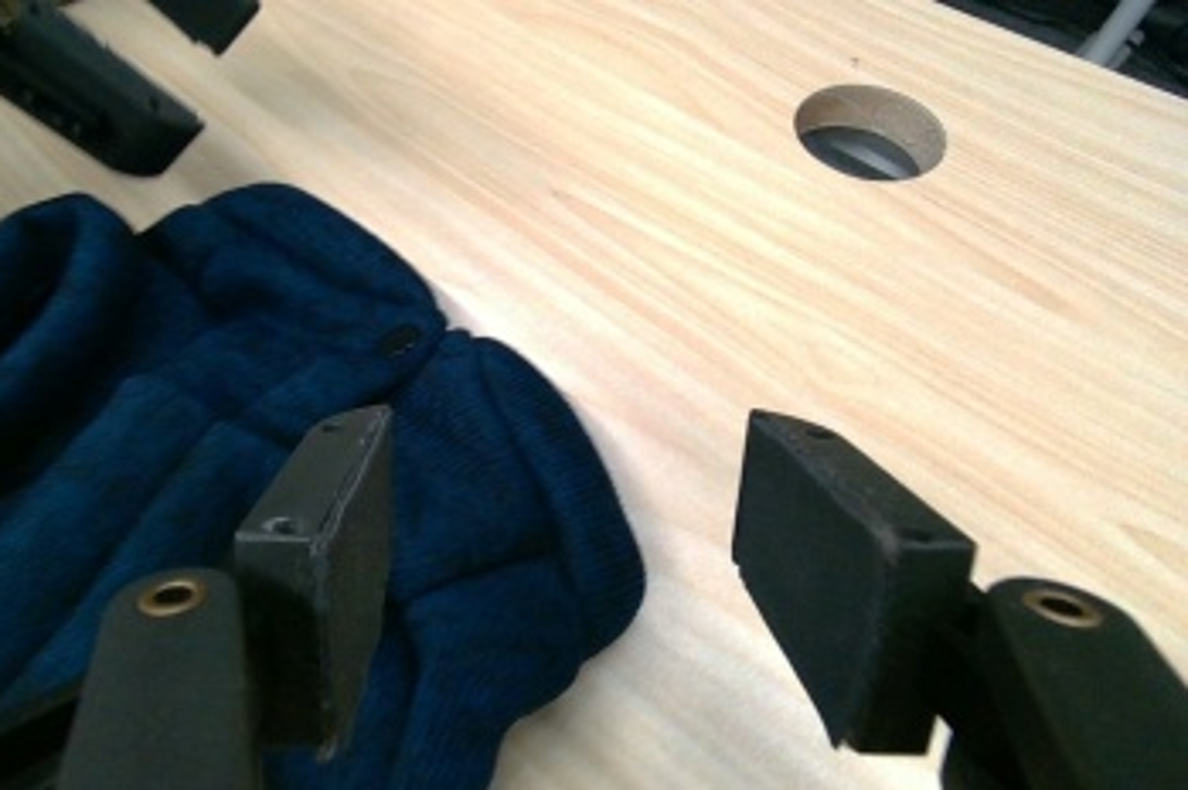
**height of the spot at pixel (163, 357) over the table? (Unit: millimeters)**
32

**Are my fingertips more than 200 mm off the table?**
nope

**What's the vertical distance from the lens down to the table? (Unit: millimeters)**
175

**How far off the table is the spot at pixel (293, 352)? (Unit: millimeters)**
28

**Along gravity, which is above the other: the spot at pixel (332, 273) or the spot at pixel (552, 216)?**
spot at pixel (332, 273)

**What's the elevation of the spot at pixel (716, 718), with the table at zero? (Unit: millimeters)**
0

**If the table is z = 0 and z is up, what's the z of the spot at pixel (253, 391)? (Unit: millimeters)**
33

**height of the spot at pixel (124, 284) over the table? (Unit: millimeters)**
43

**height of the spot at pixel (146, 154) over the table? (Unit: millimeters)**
62

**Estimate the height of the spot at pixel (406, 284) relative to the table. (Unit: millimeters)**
21

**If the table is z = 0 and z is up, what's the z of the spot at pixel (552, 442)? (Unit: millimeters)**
25

